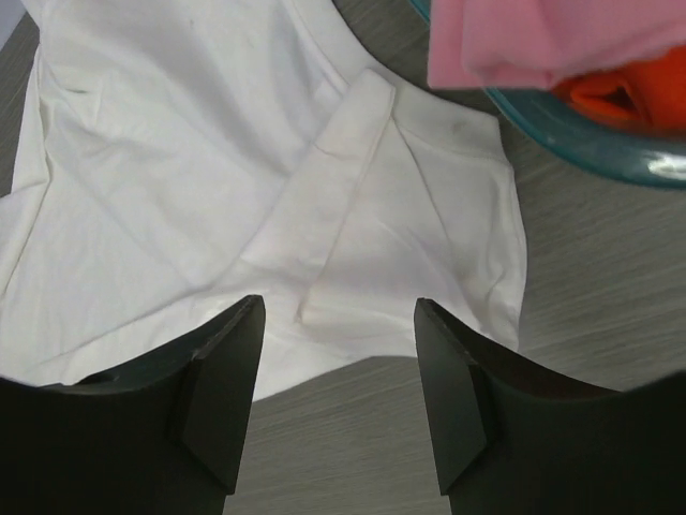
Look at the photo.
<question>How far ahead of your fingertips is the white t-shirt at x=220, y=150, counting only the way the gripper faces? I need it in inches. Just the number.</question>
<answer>6.7</answer>
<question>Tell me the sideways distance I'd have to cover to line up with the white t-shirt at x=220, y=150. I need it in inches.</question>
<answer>left 3.5</answer>
